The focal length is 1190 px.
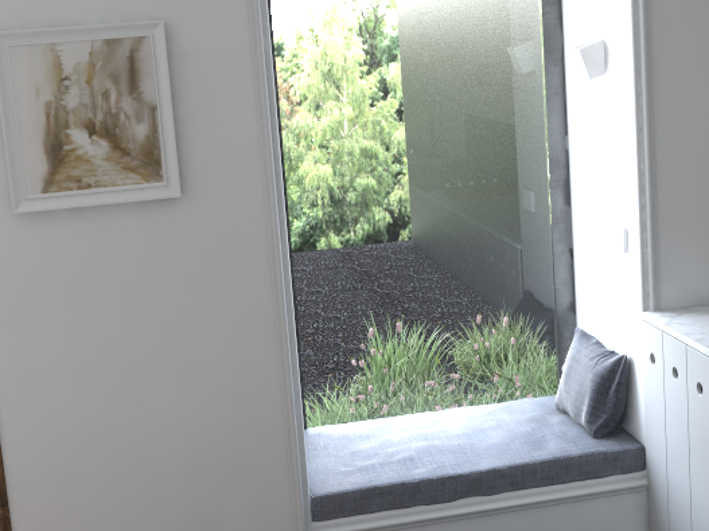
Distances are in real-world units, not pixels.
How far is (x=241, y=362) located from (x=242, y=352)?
3 centimetres

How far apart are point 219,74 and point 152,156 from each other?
0.28 m

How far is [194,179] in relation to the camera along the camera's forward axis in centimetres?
323

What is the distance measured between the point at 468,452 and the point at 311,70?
131 centimetres

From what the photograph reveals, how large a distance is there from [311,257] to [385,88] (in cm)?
61

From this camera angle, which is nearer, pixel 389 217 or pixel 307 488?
pixel 307 488

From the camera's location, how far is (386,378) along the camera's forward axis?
406cm

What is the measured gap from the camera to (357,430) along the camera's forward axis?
3.94 metres

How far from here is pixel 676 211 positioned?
137 inches

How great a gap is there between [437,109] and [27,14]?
1.41 m

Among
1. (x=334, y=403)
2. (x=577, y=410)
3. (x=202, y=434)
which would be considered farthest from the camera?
(x=334, y=403)

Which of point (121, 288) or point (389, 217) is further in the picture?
point (389, 217)

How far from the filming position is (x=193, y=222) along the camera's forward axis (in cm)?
325

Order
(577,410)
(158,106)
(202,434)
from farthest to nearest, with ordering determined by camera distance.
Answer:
1. (577,410)
2. (202,434)
3. (158,106)

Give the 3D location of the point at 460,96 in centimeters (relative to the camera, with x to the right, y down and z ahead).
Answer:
(35, -56, 392)

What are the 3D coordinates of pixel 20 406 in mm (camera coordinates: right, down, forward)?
(-898, 380, 3264)

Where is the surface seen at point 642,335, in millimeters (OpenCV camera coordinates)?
(862, 209, 3536)

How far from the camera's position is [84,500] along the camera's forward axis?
3344 millimetres

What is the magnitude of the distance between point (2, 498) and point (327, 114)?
1.52 metres

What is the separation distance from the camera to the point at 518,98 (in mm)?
3958

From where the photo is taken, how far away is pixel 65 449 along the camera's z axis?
10.9 feet

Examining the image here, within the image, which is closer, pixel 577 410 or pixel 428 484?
pixel 428 484

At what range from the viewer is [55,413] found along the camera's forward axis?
3.28 metres
